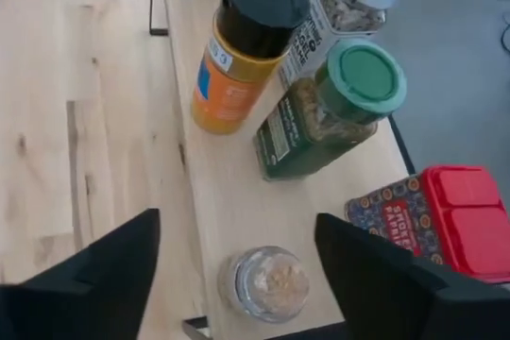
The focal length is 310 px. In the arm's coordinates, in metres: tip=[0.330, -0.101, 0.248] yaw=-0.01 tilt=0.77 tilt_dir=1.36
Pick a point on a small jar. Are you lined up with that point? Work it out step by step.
Small jar: pixel (263, 279)
Spot straight below the gripper: (176, 275)
Error right in the picture ~ 0.026 m
Error up in the picture ~ -0.015 m
Picture right, in the arm's axes = (cos(yaw), sin(yaw)) = (cos(-0.01), sin(-0.01)) = (1.000, -0.010)
Picture up, in the arm's axes = (-sin(yaw), cos(yaw)) = (0.010, 1.000)
Move = error right * picture right + error up * picture up = 0.026 * (1.000, -0.010) + (-0.015) * (0.010, 1.000) = (0.026, -0.015) m
Goal = tip + move = (0.330, -0.101) + (0.026, -0.015) = (0.356, -0.116) m
Distance to move = sqrt(0.026**2 + (-0.015)**2) = 0.030 m
Lined up (within 0.02 m)? 0.030 >= 0.02, so no
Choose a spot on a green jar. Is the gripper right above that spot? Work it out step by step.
Green jar: pixel (328, 112)
Spot straight below the gripper: (176, 275)
Error right in the picture ~ 0.053 m
Error up in the picture ~ 0.066 m
Picture right, in the arm's axes = (cos(yaw), sin(yaw)) = (cos(-0.01), sin(-0.01)) = (1.000, -0.010)
Picture up, in the arm's axes = (-sin(yaw), cos(yaw)) = (0.010, 1.000)
Move = error right * picture right + error up * picture up = 0.053 * (1.000, -0.010) + 0.066 * (0.010, 1.000) = (0.054, 0.065) m
Goal = tip + move = (0.330, -0.101) + (0.054, 0.065) = (0.384, -0.036) m
Distance to move = sqrt(0.054**2 + 0.065**2) = 0.085 m
Lined up (within 0.02 m)? 0.085 >= 0.02, so no
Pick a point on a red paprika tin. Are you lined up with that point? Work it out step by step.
Red paprika tin: pixel (437, 212)
Spot straight below the gripper: (176, 275)
Error right in the picture ~ 0.120 m
Error up in the picture ~ 0.019 m
Picture right, in the arm's axes = (cos(yaw), sin(yaw)) = (cos(-0.01), sin(-0.01)) = (1.000, -0.010)
Picture up, in the arm's axes = (-sin(yaw), cos(yaw)) = (0.010, 1.000)
Move = error right * picture right + error up * picture up = 0.120 * (1.000, -0.010) + 0.019 * (0.010, 1.000) = (0.120, 0.018) m
Goal = tip + move = (0.330, -0.101) + (0.120, 0.018) = (0.450, -0.083) m
Distance to move = sqrt(0.120**2 + 0.018**2) = 0.121 m
Lined up (within 0.02 m)? 0.121 >= 0.02, so no
